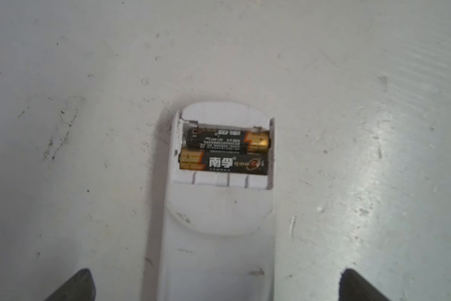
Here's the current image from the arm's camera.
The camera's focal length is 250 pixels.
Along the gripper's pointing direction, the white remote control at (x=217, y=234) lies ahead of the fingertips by 3 centimetres.
